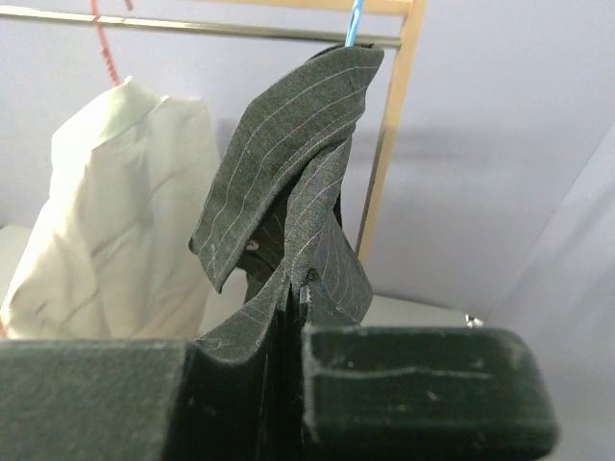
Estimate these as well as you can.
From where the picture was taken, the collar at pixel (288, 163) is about 16 centimeters away.
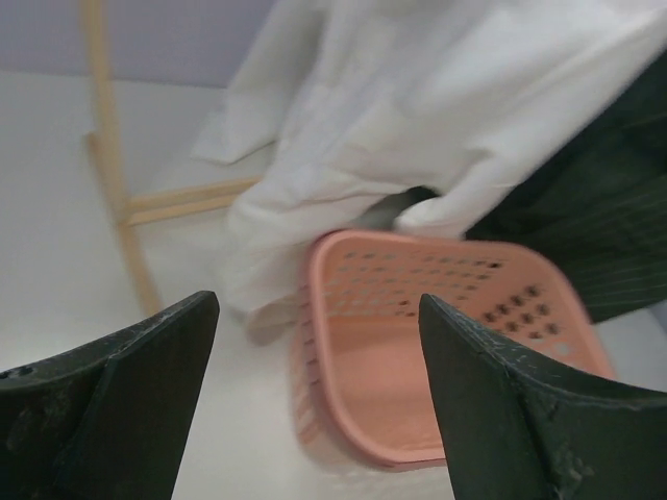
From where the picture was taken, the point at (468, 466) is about 10 centimeters away.
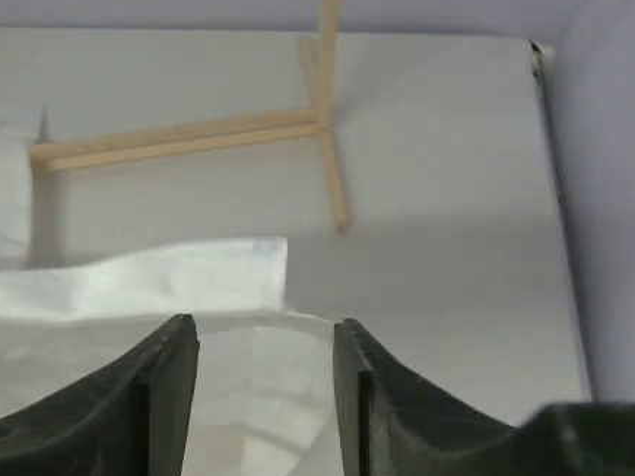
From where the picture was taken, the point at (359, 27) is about 77 centimeters away.
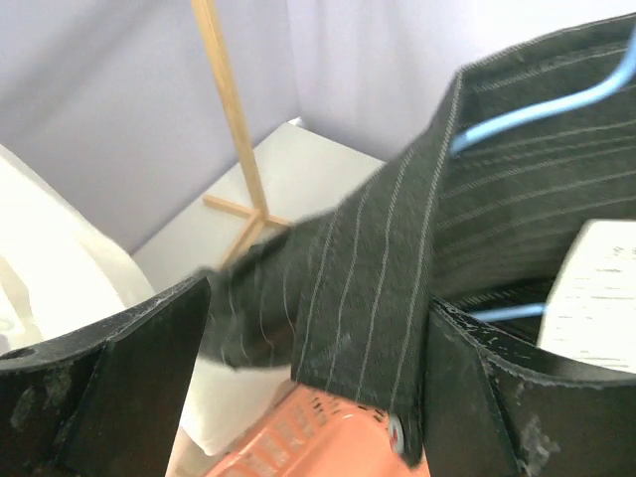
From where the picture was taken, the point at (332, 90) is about 83 centimeters away.
